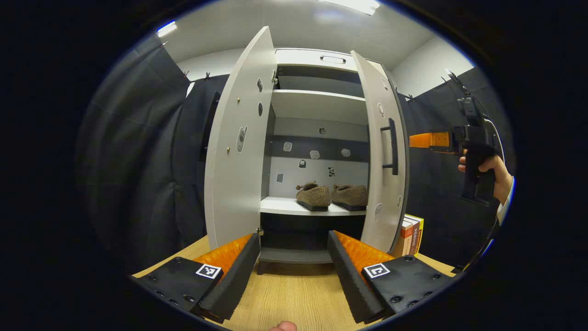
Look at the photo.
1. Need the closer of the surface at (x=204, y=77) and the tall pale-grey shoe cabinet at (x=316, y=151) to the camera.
The tall pale-grey shoe cabinet at (x=316, y=151).
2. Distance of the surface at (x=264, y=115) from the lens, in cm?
42.9 cm.
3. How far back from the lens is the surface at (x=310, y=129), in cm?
75.0 cm.
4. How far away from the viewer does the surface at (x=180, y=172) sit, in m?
0.934 m.
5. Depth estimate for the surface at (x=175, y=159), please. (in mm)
897 mm.
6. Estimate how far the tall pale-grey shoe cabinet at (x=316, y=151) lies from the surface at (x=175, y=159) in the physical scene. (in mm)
1082 mm.
